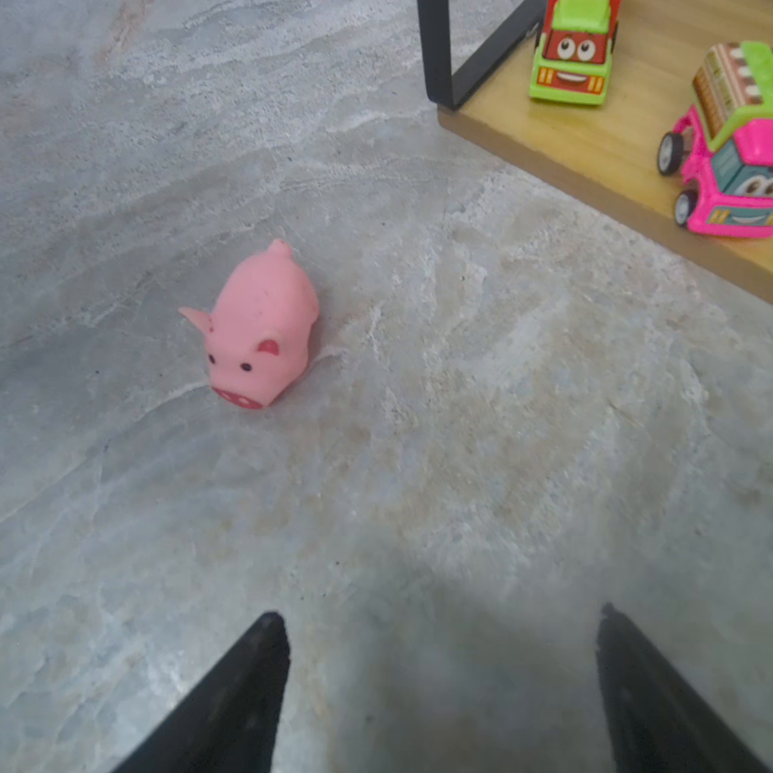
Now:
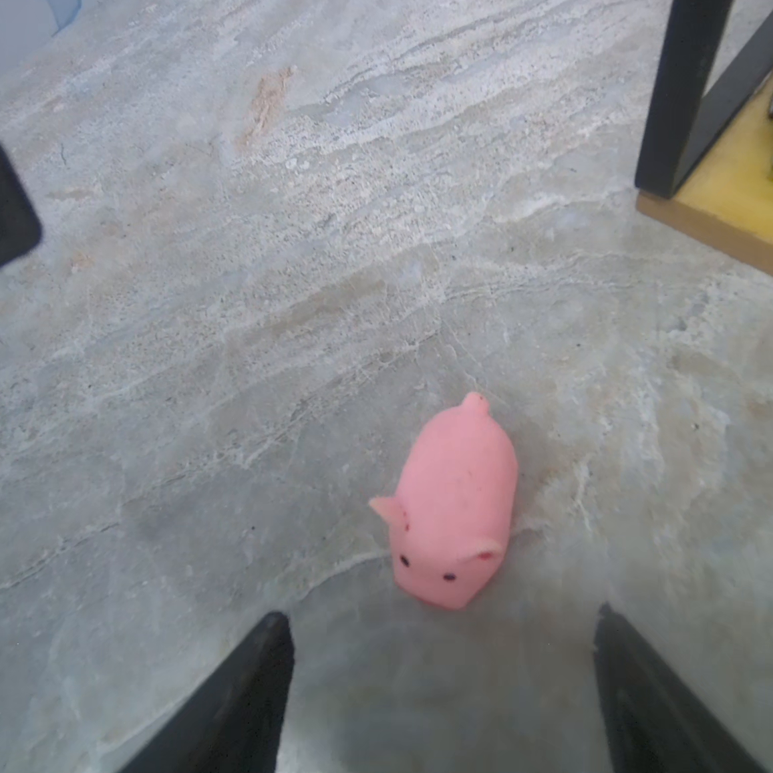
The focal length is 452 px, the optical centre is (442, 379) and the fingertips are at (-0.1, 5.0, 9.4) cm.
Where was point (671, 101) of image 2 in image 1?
[431, 24]
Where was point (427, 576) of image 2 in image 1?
[229, 368]
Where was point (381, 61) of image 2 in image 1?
out of view
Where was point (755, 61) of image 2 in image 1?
[527, 13]
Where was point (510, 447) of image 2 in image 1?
[305, 280]
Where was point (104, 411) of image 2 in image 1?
out of view
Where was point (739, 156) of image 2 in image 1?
[511, 82]
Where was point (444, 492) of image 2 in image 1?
[244, 305]
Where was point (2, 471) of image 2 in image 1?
out of view
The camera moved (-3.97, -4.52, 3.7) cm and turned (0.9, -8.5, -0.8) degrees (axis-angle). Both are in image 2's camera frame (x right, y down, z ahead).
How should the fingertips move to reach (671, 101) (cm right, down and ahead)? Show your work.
Match in image 1: (431, 24)
Lens distortion: small
Without the rotation = (431, 24) rotated by (-0.9, 8.5, 0.8) degrees = (503, 33)
Shift in x = 503 - 671 = -168 px
Pixels from centre = 503 - 442 = 61 px
Depth = (focal length · move right - pixels from centre · move ahead) / shift = (452 · (-3.97) - 61 · 3.7) / (-168) = (-1794.44 - 225.7) / (-168) = -2020.14 / (-168) = 12.0 cm
Right of the camera ≈ 6.1 cm
Down from the camera ≈ -7.0 cm
From the fingertips = (right, down, depth) - fingertips = (6.1, -7.0, 12.0) - (-0.1, 5.0, 9.4) = (6.2, -12.0, 2.6) cm
Between the fingers? no
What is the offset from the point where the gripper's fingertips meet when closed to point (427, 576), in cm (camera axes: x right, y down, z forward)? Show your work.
Match in image 1: (229, 368)
Lens distortion: small
Without the rotation = (229, 368) rotated by (-0.9, 8.5, 0.8) degrees = (306, 373)
Shift in y = 373 - 576 = -203 px
Pixels from centre = 373 - 379 = -6 px
Depth = (focal length · move down - pixels from centre · move ahead) / shift = (452 · (-4.52) - (-6) · 3.7) / (-203) = (-2043.04 - (-22.2)) / (-203) = -2020.84 / (-203) = 10.0 cm
Right of the camera ≈ -0.3 cm
Down from the camera ≈ 4.1 cm
From the fingertips = (right, down, depth) - fingertips = (-0.3, 4.1, 10.0) - (-0.1, 5.0, 9.4) = (-0.2, -0.9, 0.6) cm
Between the fingers? maybe
